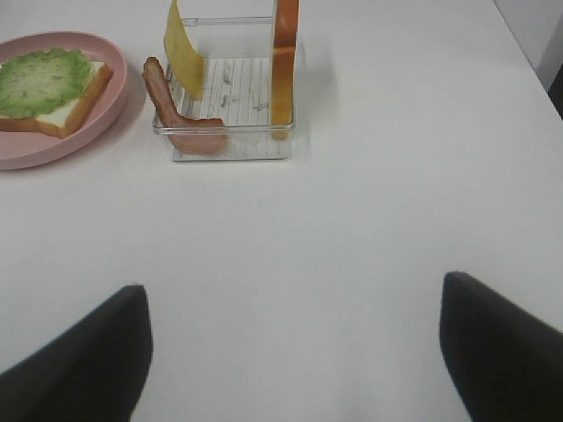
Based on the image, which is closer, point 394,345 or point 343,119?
point 394,345

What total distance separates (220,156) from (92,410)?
39.4 centimetres

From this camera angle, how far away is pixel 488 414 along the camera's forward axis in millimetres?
100

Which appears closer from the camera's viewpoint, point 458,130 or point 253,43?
point 458,130

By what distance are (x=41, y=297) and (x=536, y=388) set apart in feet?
1.278

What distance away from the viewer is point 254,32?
1.815ft

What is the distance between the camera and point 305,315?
0.370 metres

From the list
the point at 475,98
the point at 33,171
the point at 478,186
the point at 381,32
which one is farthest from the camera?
the point at 381,32

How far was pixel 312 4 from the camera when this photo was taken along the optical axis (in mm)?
646

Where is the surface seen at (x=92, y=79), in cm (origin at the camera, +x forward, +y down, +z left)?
(51.9, -14.4, 20.6)

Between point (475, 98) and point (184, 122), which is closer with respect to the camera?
point (184, 122)

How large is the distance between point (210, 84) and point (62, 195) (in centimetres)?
20.5

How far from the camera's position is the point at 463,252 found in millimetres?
399

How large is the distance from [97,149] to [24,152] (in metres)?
0.071

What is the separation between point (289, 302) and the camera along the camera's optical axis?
37.7 centimetres

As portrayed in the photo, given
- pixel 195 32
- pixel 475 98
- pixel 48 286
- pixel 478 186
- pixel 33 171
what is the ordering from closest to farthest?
pixel 48 286, pixel 478 186, pixel 33 171, pixel 475 98, pixel 195 32

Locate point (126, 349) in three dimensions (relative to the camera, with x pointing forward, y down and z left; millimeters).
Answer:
(104, 29, 33)

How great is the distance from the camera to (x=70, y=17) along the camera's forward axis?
64.1 centimetres

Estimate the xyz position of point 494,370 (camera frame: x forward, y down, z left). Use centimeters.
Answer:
(9.5, 3.1, -4.2)

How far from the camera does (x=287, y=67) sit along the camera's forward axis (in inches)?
16.53

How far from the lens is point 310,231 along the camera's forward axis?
41.8cm

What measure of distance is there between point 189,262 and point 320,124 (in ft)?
0.677

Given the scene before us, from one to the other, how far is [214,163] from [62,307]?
0.184 metres
